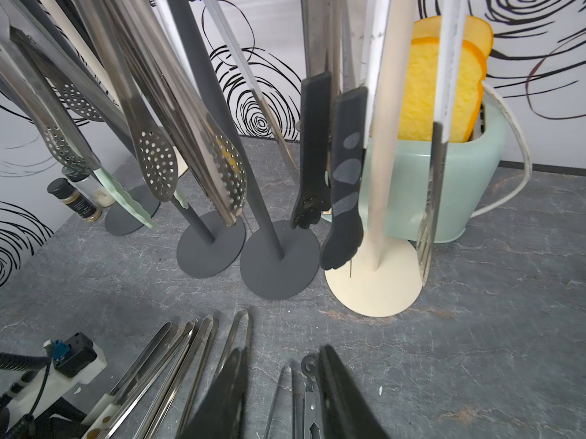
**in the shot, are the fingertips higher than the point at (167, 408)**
Yes.

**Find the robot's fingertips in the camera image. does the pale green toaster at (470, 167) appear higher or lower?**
In the camera image, the pale green toaster at (470, 167) appears higher than the robot's fingertips.

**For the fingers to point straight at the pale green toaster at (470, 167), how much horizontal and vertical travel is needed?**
19.6 cm right and 1.8 cm up in the tool frame.

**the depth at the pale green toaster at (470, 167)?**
Maybe 25.8 cm.

